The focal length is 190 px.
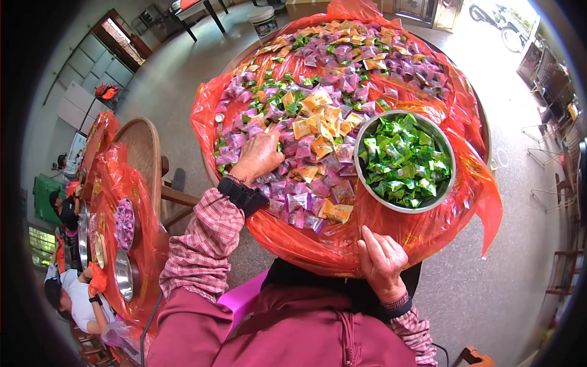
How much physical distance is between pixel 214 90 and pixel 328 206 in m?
0.47

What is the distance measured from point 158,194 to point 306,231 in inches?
19.92

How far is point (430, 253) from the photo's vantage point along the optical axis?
0.994 feet

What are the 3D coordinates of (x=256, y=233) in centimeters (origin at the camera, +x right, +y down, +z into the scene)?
(-9.7, 9.2, 34.2)

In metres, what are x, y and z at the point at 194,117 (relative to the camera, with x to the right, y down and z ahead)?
(-0.306, -0.184, 0.418)

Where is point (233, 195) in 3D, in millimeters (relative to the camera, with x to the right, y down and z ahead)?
(-116, 15, 276)

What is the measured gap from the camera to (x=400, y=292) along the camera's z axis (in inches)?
10.75

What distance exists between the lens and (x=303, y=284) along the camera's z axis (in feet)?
1.29

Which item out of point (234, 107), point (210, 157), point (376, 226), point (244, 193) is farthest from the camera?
point (234, 107)

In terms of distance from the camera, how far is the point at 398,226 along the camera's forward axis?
1.079 ft

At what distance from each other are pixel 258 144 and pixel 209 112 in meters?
0.27

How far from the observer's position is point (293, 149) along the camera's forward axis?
0.41 m

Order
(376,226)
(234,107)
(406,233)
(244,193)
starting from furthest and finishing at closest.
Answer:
(234,107), (376,226), (406,233), (244,193)

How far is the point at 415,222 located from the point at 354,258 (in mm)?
141

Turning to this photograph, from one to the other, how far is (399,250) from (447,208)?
5.92 inches

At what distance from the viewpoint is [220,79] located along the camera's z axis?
478 millimetres

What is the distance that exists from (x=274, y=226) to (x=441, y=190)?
335 mm

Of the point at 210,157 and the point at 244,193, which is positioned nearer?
the point at 244,193

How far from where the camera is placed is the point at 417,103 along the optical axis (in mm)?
403

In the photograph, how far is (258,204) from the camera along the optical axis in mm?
346

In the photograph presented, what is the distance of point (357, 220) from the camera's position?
359mm

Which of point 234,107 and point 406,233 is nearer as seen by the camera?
point 406,233

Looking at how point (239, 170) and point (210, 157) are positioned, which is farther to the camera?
point (210, 157)
